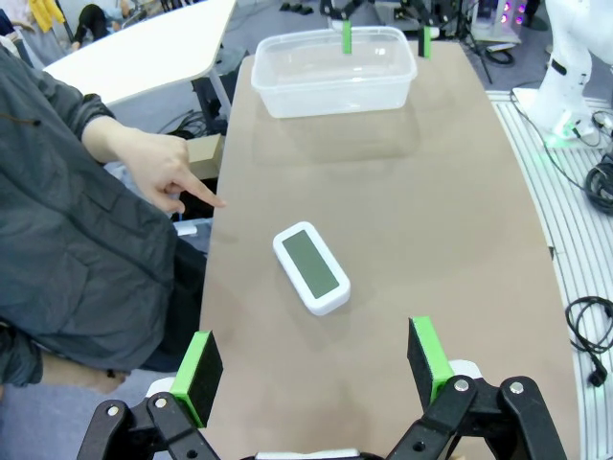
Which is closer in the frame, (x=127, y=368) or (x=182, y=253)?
(x=127, y=368)

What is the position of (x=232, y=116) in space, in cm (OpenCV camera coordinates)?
(-17.6, -26.9, 74.8)

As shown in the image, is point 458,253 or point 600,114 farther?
point 600,114

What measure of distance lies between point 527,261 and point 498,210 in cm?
10.5

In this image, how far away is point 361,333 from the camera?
1.621 feet

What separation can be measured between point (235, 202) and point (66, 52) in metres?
3.980

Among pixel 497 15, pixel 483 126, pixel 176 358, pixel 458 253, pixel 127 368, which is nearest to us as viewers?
pixel 458 253

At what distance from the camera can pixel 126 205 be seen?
0.565 m

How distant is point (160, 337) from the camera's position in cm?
61.7

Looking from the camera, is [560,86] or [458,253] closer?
[458,253]

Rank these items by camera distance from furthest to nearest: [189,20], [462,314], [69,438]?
[69,438] → [189,20] → [462,314]

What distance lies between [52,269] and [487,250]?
2.221 feet

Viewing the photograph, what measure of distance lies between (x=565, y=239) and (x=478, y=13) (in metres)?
2.364

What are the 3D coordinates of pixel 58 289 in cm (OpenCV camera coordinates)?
(-37.4, 8.2, 42.1)

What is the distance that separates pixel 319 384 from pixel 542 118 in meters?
0.872

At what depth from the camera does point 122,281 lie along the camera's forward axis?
1.748ft

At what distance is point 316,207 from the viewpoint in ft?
1.984

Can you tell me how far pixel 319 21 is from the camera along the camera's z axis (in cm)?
251.8

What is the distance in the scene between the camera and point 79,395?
4.493 ft

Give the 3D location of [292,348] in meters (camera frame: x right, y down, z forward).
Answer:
(-0.025, 0.167, 0.497)

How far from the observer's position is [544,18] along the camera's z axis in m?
2.372

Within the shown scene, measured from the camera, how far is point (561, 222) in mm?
665

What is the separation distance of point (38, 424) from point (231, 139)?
192.6 cm
